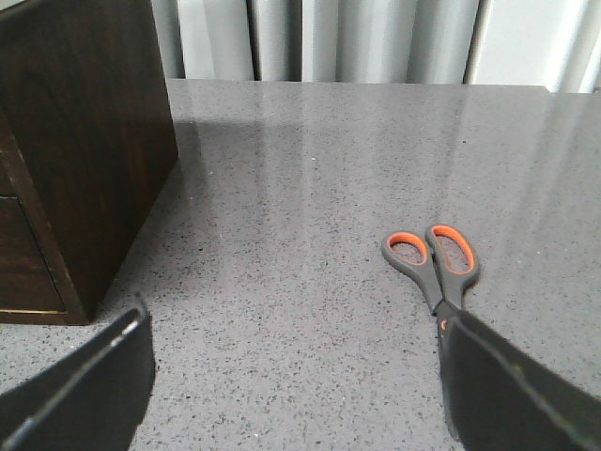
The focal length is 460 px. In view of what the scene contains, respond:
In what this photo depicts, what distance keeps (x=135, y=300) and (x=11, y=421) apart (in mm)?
309

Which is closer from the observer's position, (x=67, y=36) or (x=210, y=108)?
(x=67, y=36)

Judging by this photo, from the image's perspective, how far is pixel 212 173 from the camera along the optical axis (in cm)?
51.1

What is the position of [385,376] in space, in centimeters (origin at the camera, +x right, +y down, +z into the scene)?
(5.4, 10.6, 30.6)

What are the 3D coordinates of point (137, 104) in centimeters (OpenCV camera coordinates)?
(-14.7, -9.8, 40.9)

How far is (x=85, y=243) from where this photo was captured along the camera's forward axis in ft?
1.078

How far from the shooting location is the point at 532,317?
345 mm

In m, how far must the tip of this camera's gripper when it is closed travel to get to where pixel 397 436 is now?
0.193

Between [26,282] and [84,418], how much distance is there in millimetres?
282

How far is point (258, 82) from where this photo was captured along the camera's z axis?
0.723 meters

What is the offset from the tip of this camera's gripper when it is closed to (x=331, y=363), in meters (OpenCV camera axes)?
(0.018, 0.069, 0.196)

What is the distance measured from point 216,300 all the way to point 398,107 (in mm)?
415

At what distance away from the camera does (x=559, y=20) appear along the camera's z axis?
2.102ft

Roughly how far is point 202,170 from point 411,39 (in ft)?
1.321

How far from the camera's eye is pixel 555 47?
2.182 ft

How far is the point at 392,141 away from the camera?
0.569 metres

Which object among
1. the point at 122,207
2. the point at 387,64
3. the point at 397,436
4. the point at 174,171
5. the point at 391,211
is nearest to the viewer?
the point at 397,436

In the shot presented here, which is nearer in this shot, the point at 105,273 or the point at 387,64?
the point at 105,273

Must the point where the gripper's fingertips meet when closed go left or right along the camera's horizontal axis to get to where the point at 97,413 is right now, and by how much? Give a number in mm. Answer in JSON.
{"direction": "left", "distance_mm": 36}

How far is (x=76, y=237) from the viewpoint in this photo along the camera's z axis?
12.39 inches

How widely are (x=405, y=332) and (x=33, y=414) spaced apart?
0.967 feet

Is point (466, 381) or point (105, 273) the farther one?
point (105, 273)

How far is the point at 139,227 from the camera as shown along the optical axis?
42.6 centimetres

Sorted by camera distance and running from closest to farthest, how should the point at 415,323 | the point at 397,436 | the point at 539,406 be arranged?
the point at 539,406, the point at 397,436, the point at 415,323

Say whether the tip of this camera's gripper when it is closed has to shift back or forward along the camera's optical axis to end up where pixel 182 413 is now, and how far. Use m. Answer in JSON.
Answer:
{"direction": "forward", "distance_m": 0.168}

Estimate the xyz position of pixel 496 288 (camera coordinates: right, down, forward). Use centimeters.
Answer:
(15.3, 5.8, 36.9)

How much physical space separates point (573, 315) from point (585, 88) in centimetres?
47.3
